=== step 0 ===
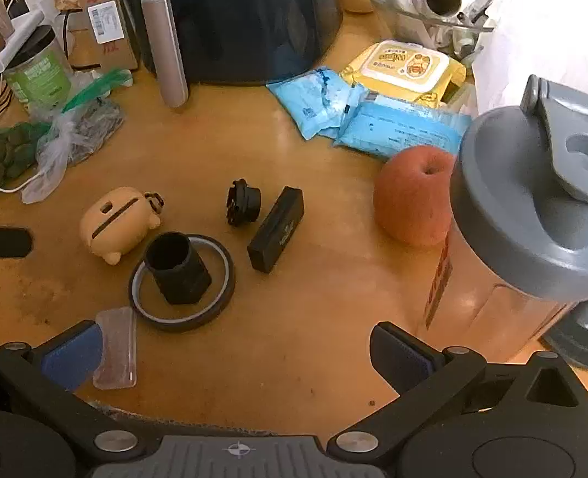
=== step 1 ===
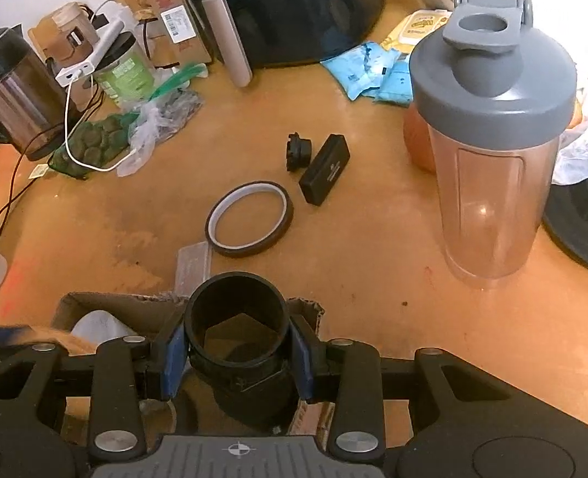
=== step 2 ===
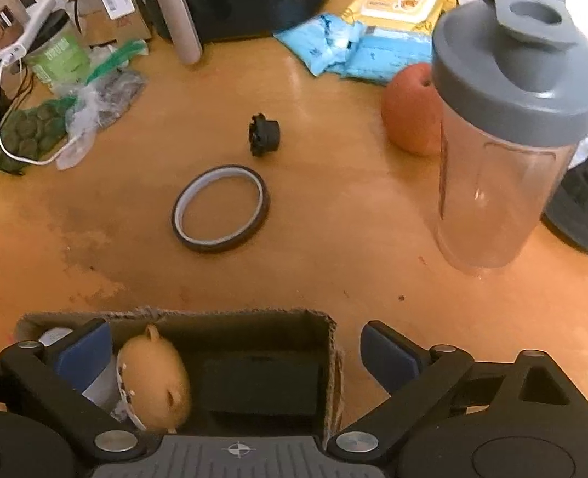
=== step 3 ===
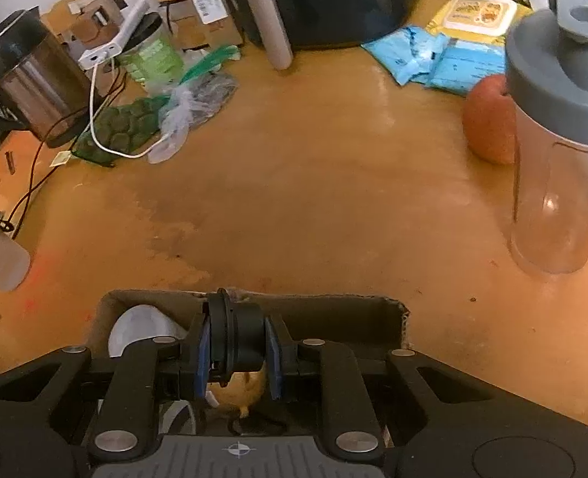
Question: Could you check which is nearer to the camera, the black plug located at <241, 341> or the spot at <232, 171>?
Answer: black plug located at <241, 341>

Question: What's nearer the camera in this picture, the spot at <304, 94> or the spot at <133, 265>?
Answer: spot at <133, 265>

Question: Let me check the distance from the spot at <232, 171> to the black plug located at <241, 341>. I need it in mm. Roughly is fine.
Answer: 348

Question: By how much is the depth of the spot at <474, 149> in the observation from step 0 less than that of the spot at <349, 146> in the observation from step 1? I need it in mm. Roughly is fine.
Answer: 272

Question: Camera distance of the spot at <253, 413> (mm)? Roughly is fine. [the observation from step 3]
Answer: 254

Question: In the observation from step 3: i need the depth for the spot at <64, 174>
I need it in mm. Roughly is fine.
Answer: 600

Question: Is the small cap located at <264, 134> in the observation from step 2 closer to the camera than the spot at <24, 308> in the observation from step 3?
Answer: yes

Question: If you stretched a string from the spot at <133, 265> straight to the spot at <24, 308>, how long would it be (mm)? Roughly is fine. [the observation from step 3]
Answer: 187

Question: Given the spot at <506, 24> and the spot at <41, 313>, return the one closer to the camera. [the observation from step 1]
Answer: spot at <506, 24>

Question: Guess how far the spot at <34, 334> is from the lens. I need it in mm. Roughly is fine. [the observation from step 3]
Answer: 415

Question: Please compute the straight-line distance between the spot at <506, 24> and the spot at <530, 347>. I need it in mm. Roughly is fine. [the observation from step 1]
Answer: 213

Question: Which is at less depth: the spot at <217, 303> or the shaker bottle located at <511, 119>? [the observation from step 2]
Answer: shaker bottle located at <511, 119>

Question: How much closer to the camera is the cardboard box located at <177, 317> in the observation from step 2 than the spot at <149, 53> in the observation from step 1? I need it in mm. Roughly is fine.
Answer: 541

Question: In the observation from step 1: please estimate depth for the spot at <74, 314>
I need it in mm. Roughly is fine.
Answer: 321

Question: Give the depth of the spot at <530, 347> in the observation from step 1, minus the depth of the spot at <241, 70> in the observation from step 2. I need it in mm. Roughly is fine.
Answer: -213

